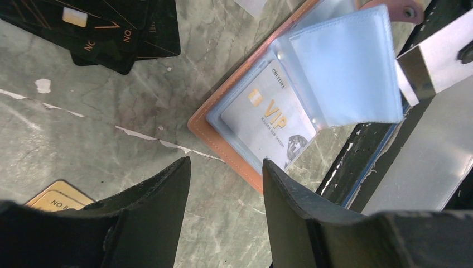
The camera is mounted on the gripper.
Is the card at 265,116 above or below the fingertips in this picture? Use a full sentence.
In the picture, the card at 265,116 is above the fingertips.
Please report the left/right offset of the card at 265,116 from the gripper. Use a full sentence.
I need to move sideways to line up with the card at 265,116, and the move is 3 cm right.
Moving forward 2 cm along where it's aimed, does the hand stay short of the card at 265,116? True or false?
true
